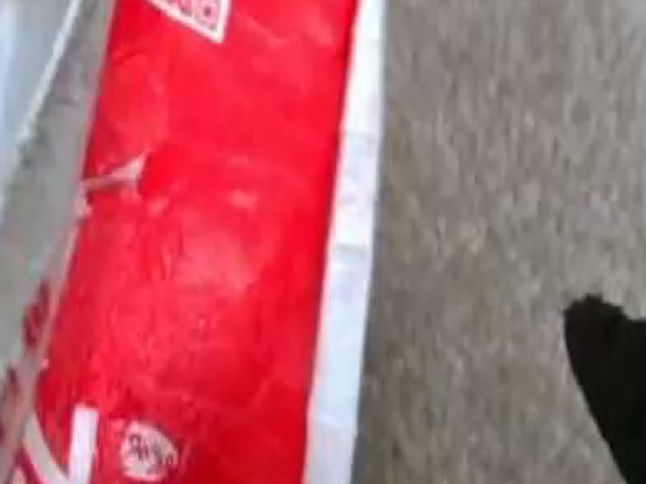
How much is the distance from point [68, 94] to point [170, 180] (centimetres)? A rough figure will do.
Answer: Best guess: 2 cm.
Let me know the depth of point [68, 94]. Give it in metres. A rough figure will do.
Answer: 0.11 m.
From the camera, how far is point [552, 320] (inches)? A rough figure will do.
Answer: Estimated at 6 in.
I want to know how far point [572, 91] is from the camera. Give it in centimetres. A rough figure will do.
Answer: 18 cm from the camera.
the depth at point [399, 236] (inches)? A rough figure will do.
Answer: 6 in from the camera.
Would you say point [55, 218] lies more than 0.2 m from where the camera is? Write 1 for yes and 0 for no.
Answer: 0
